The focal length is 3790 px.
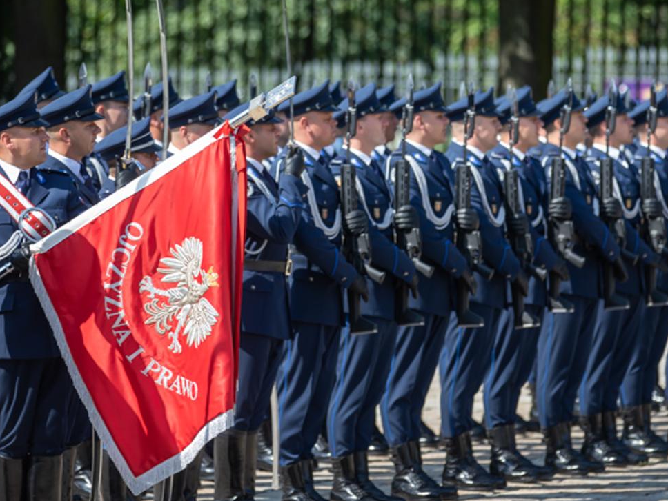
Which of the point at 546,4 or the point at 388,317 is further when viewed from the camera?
the point at 546,4

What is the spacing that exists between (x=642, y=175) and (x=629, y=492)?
311 cm

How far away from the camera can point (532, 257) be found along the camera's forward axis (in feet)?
61.9

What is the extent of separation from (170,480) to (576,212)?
6.27 m

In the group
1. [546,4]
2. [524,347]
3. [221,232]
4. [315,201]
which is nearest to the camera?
[221,232]

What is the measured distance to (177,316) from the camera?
1334cm

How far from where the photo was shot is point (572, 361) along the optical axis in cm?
1968

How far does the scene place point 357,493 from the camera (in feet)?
54.9

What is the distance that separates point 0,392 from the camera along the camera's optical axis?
1390 cm

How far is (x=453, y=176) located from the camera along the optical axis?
18226 mm

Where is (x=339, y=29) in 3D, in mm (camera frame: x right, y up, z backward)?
(85, 3655, -62691)

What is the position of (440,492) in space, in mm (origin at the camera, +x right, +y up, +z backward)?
(490, -1111, -17418)

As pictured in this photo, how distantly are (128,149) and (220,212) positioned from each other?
2.19 feet

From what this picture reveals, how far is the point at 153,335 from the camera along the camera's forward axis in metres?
13.4

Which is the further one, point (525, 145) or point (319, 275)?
point (525, 145)

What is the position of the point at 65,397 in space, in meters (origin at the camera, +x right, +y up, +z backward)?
(-1.00, -0.55, -14.13)

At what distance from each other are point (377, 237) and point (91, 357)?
3.47 metres

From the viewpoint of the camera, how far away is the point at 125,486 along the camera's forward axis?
15070 mm

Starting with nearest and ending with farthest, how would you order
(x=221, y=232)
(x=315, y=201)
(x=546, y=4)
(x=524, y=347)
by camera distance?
(x=221, y=232), (x=315, y=201), (x=524, y=347), (x=546, y=4)

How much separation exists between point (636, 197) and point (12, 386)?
289 inches

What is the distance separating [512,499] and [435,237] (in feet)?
4.18

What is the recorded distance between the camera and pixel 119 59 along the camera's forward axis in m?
62.0
